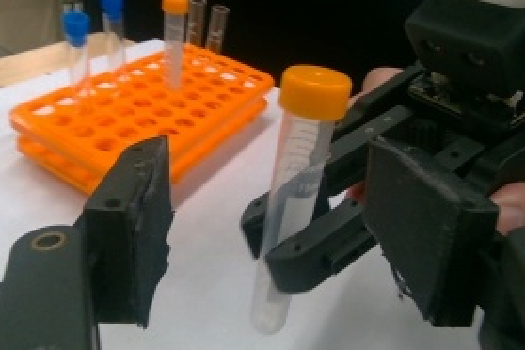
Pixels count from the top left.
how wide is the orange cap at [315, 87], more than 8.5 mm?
Yes

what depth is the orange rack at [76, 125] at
Looks like 30.6 cm.

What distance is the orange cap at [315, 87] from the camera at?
Its depth is about 11.9 cm.

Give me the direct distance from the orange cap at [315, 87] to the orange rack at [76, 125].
Roughly 23.4 cm.

